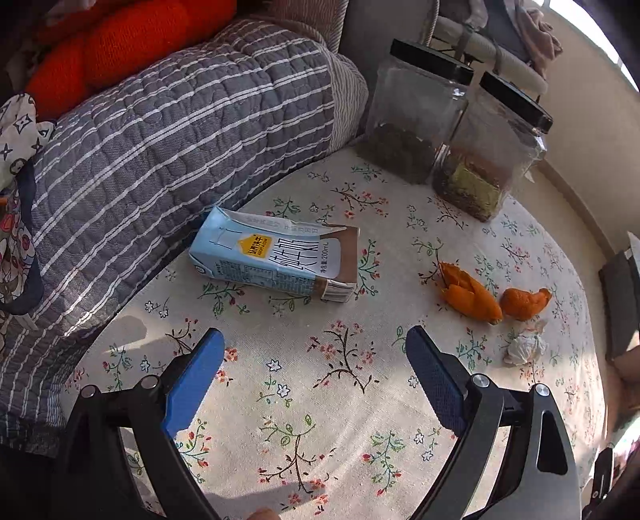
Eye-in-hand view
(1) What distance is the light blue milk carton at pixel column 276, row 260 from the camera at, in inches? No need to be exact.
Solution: 7 inches.
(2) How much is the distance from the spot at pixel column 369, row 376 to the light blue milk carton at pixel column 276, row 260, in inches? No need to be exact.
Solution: 4 inches.
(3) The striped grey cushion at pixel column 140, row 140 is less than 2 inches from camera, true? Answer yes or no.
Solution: No.
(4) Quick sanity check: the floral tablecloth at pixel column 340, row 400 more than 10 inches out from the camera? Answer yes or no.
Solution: No.
